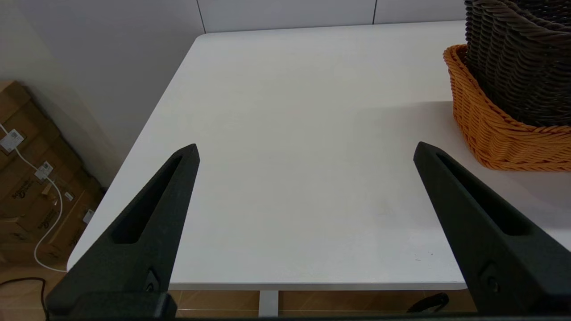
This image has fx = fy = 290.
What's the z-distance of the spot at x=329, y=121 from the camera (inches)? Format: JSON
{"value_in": 17.3}
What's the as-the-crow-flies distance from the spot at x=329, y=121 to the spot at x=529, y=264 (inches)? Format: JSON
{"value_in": 15.1}
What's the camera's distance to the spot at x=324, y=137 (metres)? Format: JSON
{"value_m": 0.414}
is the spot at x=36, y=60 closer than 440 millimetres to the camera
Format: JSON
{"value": false}
